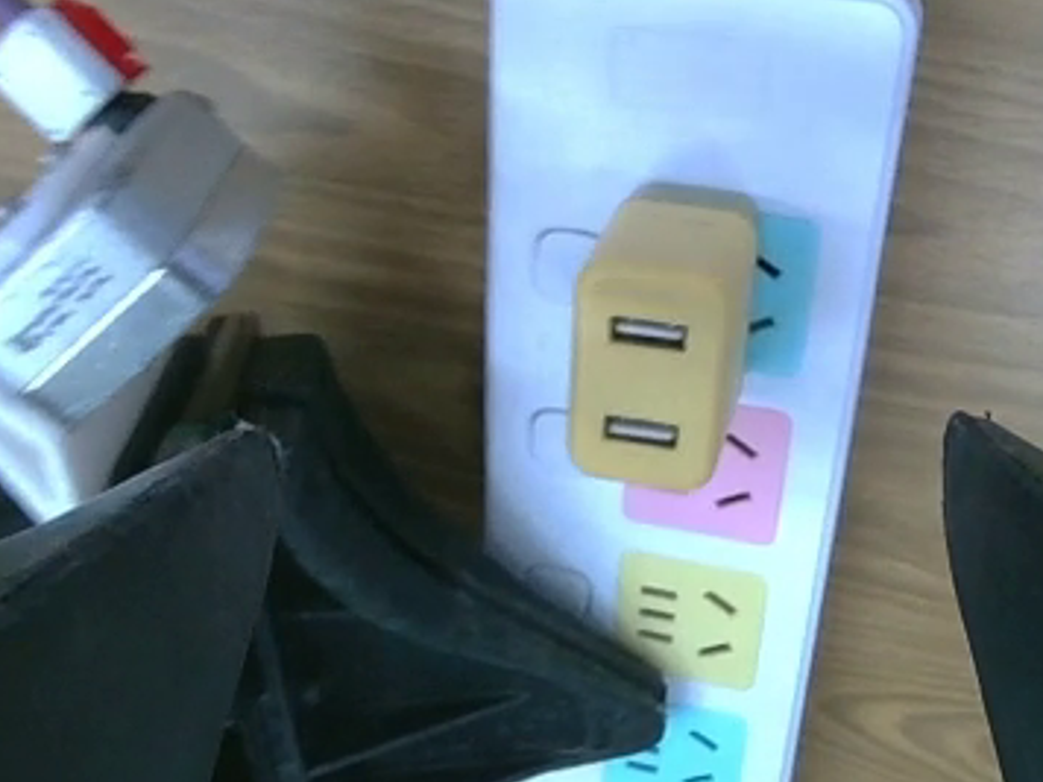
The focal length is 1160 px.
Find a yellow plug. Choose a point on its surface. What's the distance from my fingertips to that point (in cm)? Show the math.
Where the fingertips would meet: at (606, 448), depth ≈ 14.9 cm
Yellow plug: at (663, 288), depth ≈ 18.1 cm
Forward = object depth - fingertip depth = 18.1 - 14.9 = 3.2 cm
Right of the fingertips ≈ 0.8 cm
Down from the fingertips ≈ -2.1 cm
Total distance = sqrt(forward^2 + right^2 + down^2) = sqrt(3.2^2 + 0.8^2 + (-2.1)^2) = 3.9 cm
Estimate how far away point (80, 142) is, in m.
0.175
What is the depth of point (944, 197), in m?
0.243
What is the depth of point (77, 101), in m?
0.184
